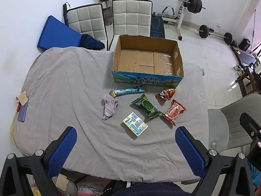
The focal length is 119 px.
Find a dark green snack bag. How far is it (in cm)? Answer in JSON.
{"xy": [146, 106], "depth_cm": 51.8}
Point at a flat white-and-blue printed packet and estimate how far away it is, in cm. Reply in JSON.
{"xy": [135, 123], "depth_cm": 48.2}
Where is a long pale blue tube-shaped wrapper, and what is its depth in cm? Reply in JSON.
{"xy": [127, 91], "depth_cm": 56.4}
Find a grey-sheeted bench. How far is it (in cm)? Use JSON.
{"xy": [62, 80], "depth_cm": 60.2}
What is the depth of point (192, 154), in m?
0.077
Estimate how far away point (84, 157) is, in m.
0.442
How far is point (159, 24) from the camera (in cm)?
164.8
